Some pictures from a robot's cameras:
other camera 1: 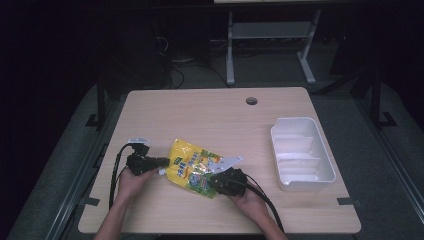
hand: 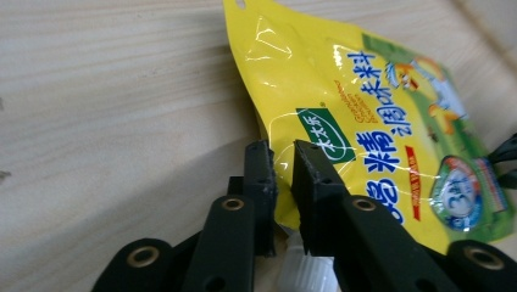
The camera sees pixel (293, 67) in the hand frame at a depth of 13.4 cm.
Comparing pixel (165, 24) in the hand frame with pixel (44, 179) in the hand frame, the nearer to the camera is pixel (44, 179) in the hand frame.
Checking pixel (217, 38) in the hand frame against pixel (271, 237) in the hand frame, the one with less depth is pixel (271, 237) in the hand frame.
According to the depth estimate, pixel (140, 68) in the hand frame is 12.5 cm from the camera.
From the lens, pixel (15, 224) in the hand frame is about 8.5 cm away.
